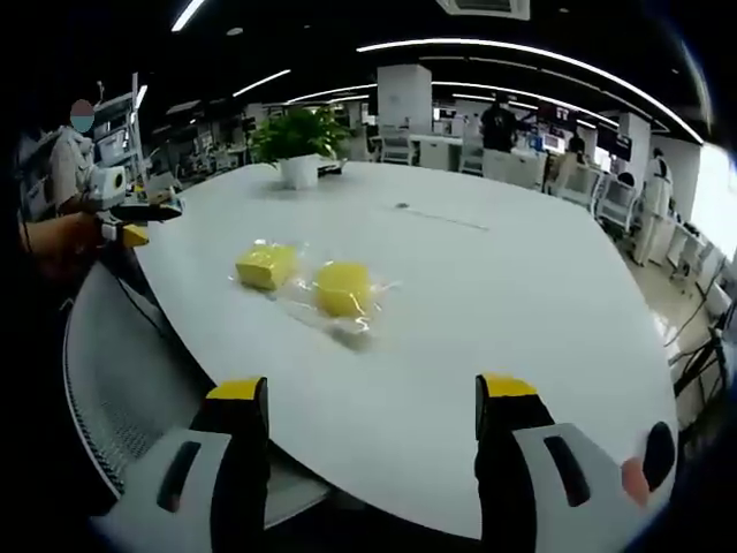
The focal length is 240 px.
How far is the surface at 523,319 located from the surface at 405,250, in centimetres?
24.6 cm
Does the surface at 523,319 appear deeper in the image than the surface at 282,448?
yes
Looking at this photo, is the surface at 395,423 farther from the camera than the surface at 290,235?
no
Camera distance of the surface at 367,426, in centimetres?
19.5 cm
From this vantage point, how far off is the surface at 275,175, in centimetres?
115.2 cm
